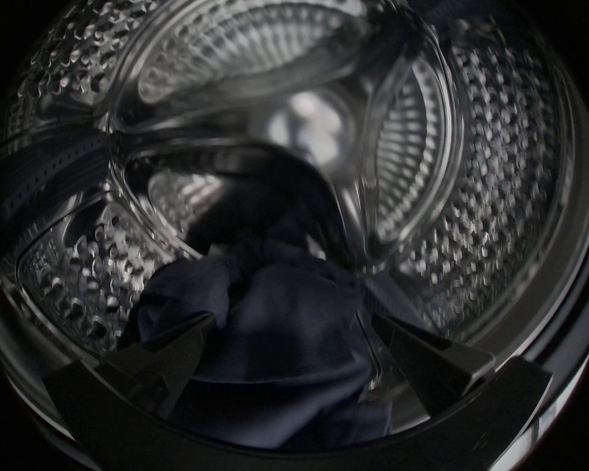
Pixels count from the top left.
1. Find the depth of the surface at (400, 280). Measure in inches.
9.1
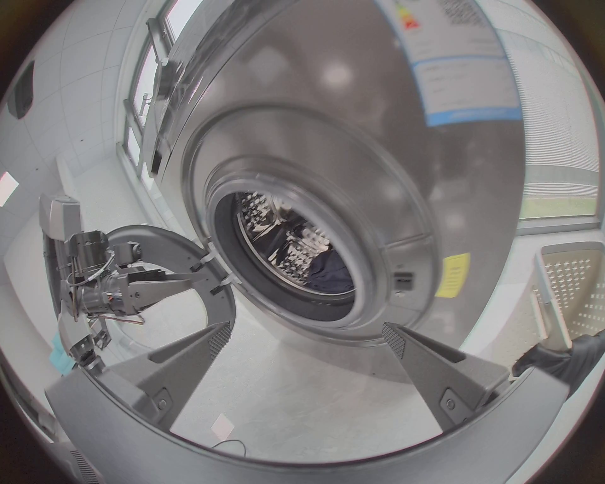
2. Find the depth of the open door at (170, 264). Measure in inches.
12.1
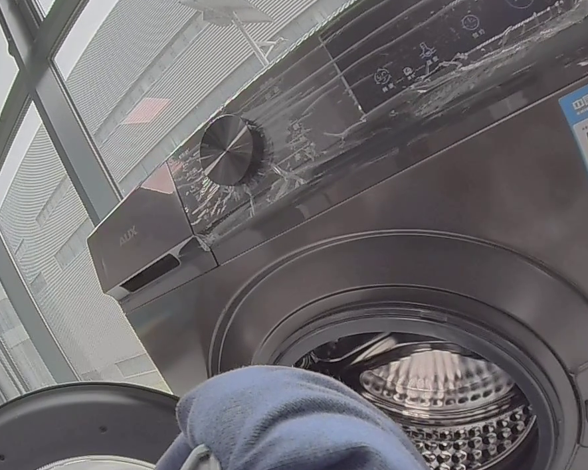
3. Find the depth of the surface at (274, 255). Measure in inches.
12.1
